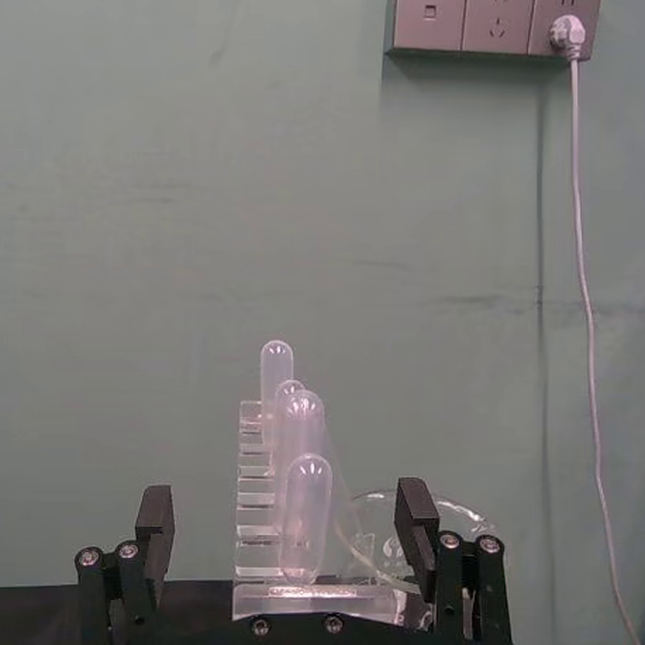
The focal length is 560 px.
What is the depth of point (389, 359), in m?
0.784
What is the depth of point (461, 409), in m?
0.813
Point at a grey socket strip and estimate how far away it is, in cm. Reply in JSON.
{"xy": [496, 16], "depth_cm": 66.2}
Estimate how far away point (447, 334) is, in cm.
78.0
